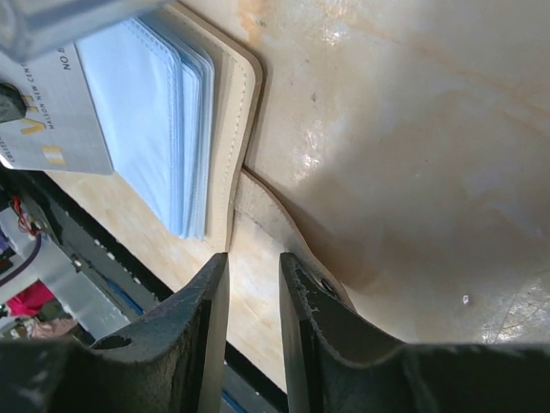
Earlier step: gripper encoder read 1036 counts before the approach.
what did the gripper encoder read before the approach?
1036 counts
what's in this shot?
A close view of a worn, shiny beige surface with a stitched tan item, a folded light blue item and a printed grey card at upper left, and dark gripper fingers in front.
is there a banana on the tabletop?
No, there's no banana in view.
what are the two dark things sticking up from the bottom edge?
black gripper fingers
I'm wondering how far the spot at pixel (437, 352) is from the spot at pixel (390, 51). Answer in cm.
6.4 cm
